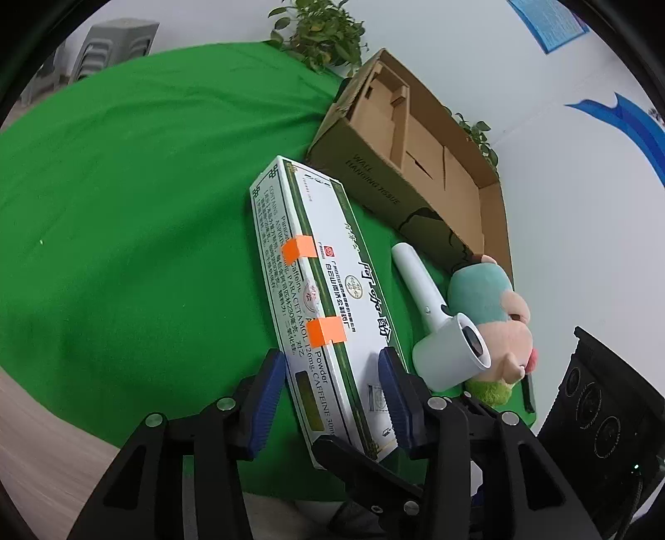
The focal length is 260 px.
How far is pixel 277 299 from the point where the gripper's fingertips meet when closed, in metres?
0.042

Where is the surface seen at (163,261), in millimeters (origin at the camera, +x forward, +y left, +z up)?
(126, 98, 16)

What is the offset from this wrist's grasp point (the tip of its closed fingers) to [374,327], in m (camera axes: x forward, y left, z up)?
(0.008, -0.024, 0.013)

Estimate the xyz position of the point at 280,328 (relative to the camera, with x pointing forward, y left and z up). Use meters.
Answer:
(0.138, 0.028, -0.022)

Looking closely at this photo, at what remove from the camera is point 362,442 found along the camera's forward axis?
105 mm

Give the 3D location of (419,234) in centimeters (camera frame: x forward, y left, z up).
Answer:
(34.1, -12.4, 7.5)

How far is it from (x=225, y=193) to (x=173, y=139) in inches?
3.25

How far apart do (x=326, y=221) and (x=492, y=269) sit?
268 millimetres

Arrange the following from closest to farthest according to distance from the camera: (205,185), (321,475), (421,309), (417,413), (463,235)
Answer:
(417,413), (321,475), (205,185), (421,309), (463,235)

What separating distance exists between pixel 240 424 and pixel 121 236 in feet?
0.420

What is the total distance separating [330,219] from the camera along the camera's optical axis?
0.156 m

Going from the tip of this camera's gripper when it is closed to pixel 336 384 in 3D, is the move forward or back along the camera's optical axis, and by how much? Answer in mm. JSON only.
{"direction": "back", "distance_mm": 20}

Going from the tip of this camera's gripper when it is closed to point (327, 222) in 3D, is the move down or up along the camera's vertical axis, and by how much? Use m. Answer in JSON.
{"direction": "up", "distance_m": 0.075}

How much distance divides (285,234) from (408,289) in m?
0.180

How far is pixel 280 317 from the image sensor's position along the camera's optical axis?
13.8 centimetres

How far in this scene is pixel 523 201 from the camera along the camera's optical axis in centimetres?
89.1

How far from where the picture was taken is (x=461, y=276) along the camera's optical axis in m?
0.340

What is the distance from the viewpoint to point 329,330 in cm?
12.0

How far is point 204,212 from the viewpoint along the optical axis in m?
0.156

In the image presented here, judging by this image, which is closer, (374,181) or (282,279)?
(282,279)

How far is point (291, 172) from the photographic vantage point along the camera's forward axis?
152mm

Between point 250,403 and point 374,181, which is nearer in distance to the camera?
point 250,403

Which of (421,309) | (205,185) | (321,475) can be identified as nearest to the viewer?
(321,475)

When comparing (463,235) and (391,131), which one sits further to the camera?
(463,235)

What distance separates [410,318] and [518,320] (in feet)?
0.507

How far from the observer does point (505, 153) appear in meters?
1.054

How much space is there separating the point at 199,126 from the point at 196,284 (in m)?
0.173
